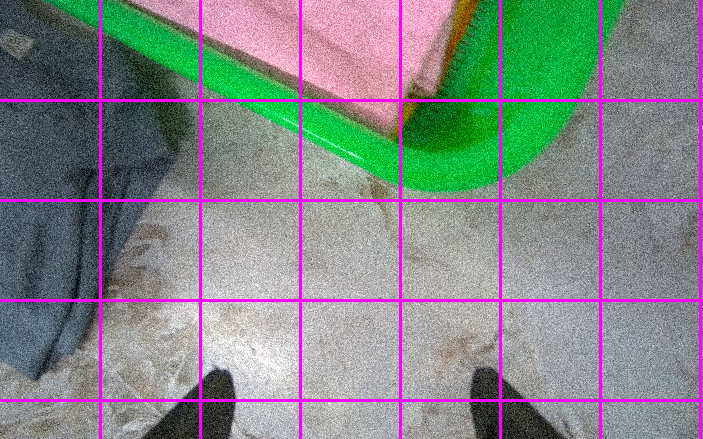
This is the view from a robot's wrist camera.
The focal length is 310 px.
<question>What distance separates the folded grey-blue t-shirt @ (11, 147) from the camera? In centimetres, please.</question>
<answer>The image puts the folded grey-blue t-shirt @ (11, 147) at a depth of 24.6 centimetres.</answer>
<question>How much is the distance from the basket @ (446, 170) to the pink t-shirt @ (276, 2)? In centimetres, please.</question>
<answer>Taking depth into account, the basket @ (446, 170) and the pink t-shirt @ (276, 2) are 13.3 centimetres apart.</answer>
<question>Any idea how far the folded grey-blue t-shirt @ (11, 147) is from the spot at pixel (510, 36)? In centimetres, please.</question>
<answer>The vector from the folded grey-blue t-shirt @ (11, 147) to the spot at pixel (510, 36) has a length of 38.3 centimetres.</answer>
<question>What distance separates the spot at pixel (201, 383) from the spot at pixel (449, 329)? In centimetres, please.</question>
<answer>The spot at pixel (201, 383) and the spot at pixel (449, 329) sit about 19.2 centimetres from each other.</answer>
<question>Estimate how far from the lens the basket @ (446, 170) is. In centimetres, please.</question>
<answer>In this image, the depth of the basket @ (446, 170) is roughly 14.5 centimetres.</answer>
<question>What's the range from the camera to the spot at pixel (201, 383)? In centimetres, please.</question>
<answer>The spot at pixel (201, 383) lies at roughly 8.6 centimetres from the camera.</answer>
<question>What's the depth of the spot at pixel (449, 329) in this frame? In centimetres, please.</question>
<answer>The distance between the lens and the spot at pixel (449, 329) is 23.6 centimetres.</answer>
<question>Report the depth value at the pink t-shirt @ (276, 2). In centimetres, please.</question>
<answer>Looking through the camera, the pink t-shirt @ (276, 2) is about 17.6 centimetres away.</answer>
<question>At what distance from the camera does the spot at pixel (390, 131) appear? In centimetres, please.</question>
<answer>Seen from the camera, the spot at pixel (390, 131) lies at a depth of 16.6 centimetres.</answer>
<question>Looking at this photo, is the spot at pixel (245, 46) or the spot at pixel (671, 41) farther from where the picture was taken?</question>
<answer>Of the spot at pixel (245, 46) and the spot at pixel (671, 41), the more remote from the camera is the spot at pixel (671, 41).</answer>
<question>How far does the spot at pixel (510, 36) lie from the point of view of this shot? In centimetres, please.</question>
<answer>The spot at pixel (510, 36) is at a depth of 20.9 centimetres.</answer>
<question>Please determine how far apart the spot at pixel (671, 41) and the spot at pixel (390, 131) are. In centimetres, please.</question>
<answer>The Euclidean distance from the spot at pixel (671, 41) to the spot at pixel (390, 131) measures 23.8 centimetres.</answer>
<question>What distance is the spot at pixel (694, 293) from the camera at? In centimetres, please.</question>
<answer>The depth of the spot at pixel (694, 293) is 22.3 centimetres.</answer>
